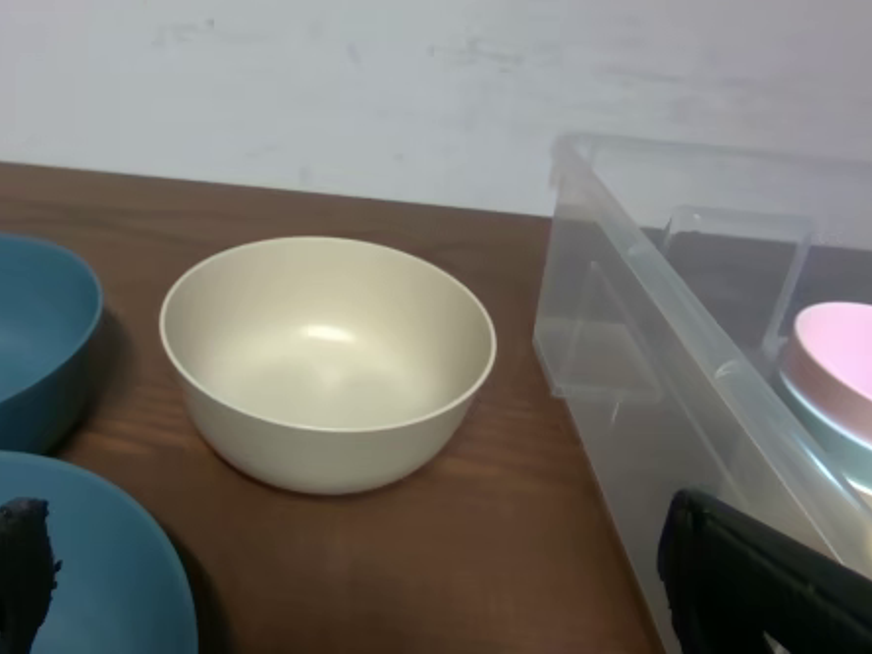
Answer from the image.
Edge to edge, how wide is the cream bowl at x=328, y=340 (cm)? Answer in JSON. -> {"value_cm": 15.5}
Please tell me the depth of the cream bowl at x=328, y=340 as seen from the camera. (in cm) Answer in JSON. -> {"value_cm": 39.9}
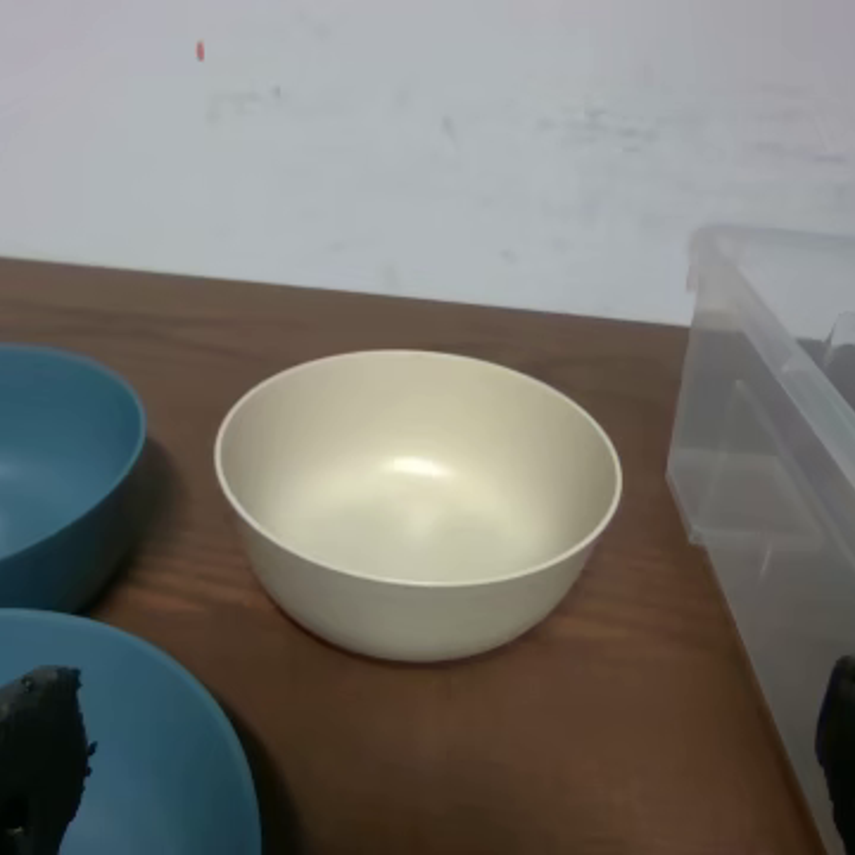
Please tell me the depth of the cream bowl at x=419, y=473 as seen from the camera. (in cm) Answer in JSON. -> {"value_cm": 39.9}
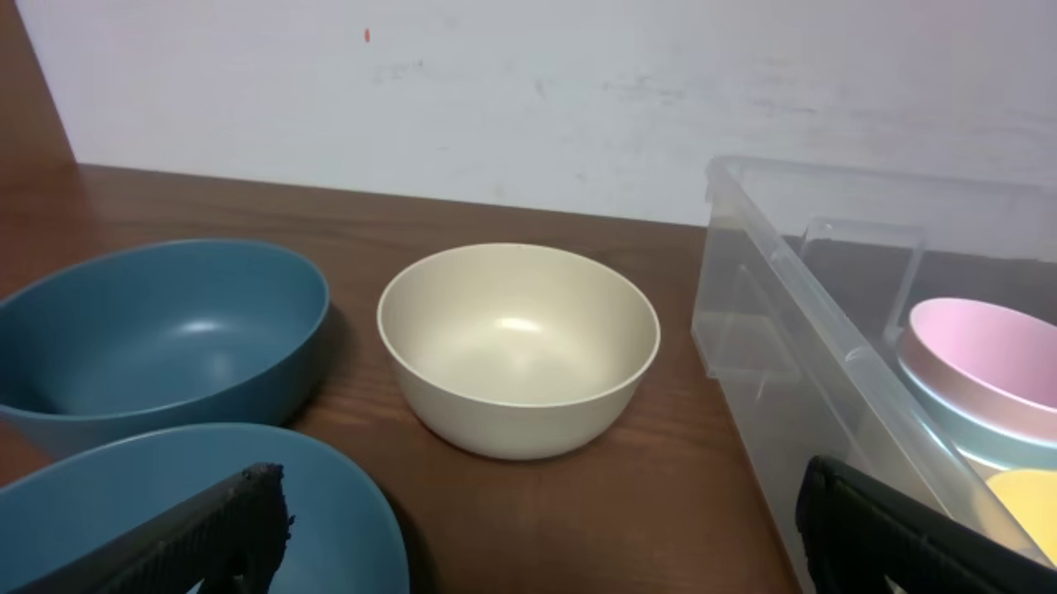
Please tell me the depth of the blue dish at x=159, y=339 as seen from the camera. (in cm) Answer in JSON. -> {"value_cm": 35.7}
